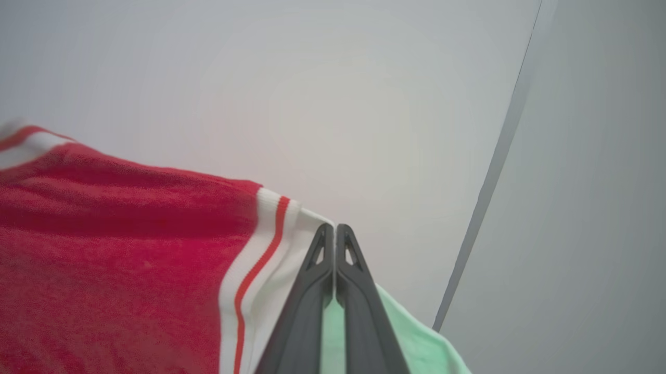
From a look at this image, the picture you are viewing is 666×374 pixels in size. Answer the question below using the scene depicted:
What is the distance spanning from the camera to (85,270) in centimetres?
20.3

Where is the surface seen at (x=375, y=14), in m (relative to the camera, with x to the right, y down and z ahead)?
(0.058, -0.222, 0.329)

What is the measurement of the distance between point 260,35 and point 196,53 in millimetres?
89

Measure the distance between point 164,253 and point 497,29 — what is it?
0.476 meters

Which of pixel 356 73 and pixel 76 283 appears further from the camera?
pixel 356 73

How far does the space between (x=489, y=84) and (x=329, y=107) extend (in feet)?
0.750

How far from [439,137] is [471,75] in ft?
0.306

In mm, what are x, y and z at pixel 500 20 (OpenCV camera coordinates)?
(233, -227, 342)

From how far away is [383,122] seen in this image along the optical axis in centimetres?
35.0

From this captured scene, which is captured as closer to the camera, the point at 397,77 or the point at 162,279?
the point at 162,279

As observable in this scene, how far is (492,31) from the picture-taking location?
1.123ft

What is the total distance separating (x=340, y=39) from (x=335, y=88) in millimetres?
61

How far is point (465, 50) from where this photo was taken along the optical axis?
34.2 cm

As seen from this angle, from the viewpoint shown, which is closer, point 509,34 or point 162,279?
point 162,279

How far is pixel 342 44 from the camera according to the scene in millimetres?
325

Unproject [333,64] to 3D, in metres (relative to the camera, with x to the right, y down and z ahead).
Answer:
(0.003, -0.155, 0.326)

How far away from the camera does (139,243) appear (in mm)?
211

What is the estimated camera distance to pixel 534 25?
0.343m

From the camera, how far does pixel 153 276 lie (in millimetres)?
207

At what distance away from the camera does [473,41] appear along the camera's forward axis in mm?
341

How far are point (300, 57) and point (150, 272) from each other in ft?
0.933
